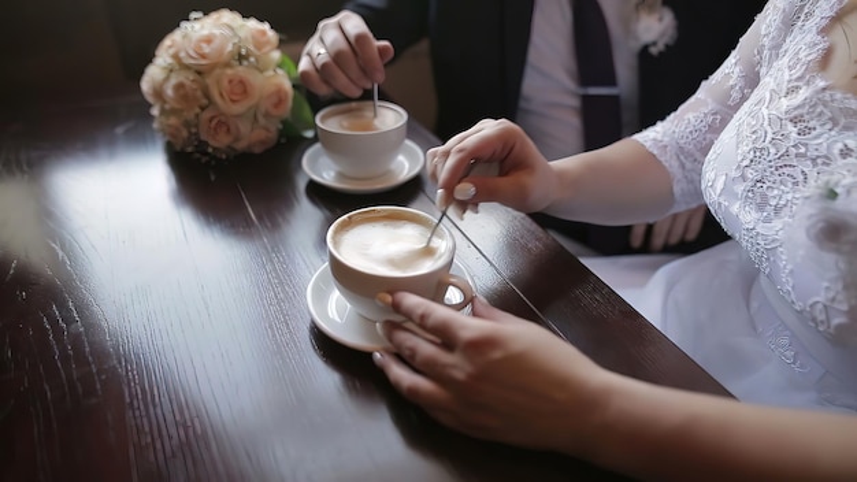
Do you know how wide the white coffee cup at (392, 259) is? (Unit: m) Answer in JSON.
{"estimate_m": 0.109}
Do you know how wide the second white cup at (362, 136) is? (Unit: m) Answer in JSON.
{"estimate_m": 0.103}
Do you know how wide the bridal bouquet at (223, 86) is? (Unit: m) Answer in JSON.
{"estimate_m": 0.206}
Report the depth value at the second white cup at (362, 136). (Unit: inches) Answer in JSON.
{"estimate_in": 43.5}
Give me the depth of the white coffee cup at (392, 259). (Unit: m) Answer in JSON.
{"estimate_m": 0.895}
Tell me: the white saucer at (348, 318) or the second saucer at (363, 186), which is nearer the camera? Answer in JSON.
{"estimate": "white saucer"}
